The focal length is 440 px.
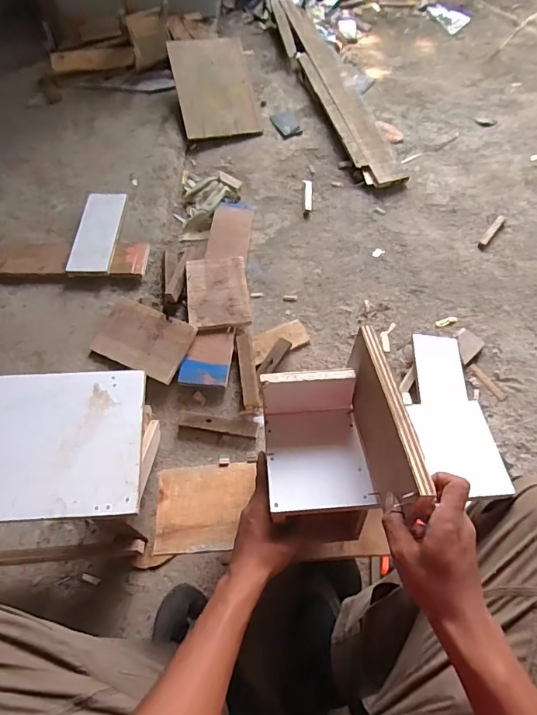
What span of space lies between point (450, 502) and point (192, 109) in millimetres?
1358

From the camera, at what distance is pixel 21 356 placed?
3.242ft

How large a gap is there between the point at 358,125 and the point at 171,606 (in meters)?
1.36

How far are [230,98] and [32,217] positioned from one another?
686 mm

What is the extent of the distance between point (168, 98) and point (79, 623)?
1473 mm

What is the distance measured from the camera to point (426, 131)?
138.3cm

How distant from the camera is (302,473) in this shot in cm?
55.5

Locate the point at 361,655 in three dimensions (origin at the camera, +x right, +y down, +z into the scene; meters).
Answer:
(0.125, 0.401, 0.597)

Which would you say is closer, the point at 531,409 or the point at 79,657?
the point at 79,657

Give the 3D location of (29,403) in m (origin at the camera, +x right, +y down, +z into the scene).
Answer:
(-0.367, 0.071, 0.683)

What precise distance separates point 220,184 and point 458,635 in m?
1.17

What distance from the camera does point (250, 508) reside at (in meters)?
0.57

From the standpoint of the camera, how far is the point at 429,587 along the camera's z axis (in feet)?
1.30

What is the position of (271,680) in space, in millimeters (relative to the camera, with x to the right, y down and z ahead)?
(6, 519, 714)

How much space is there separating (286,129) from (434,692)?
1.41 metres

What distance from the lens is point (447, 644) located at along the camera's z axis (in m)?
0.38

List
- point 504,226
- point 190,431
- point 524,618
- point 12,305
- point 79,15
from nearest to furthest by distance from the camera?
1. point 524,618
2. point 190,431
3. point 12,305
4. point 504,226
5. point 79,15

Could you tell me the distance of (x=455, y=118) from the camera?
55.57 inches

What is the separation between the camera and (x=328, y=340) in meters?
1.05

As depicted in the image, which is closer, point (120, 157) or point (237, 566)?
point (237, 566)

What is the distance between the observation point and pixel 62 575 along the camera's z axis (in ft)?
2.61

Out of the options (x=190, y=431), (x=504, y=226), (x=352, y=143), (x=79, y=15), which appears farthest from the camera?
(x=79, y=15)

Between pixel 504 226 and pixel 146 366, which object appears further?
pixel 504 226
